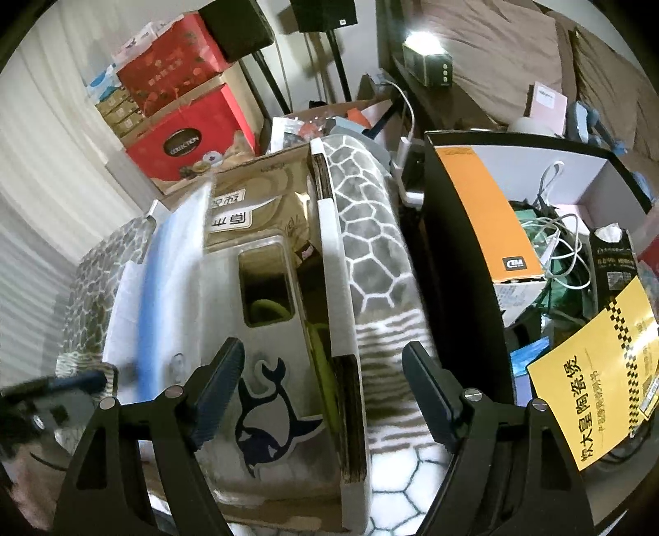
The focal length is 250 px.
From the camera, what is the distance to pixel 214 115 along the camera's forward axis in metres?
0.484

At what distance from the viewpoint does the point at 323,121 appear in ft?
1.994

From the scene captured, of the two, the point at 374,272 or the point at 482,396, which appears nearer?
the point at 482,396

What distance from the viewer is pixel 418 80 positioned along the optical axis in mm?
382

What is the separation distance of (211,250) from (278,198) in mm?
58

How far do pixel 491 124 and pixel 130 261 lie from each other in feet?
1.611

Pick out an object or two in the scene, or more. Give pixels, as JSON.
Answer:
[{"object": "box", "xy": [330, 330]}]

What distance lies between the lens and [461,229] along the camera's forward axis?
143mm

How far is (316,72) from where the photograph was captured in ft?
2.494

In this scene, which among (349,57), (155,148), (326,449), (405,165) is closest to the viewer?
(326,449)

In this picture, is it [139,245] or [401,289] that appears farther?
[139,245]

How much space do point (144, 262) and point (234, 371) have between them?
159 mm

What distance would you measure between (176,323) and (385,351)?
13.2 cm

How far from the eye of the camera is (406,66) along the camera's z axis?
16.28 inches

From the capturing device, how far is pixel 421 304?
167 millimetres

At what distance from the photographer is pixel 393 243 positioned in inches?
7.62

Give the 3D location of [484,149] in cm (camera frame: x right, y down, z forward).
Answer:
(14.7, -11.4, 17.8)

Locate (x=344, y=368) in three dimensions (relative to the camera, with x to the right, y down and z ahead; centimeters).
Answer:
(0.9, 3.9, 10.1)
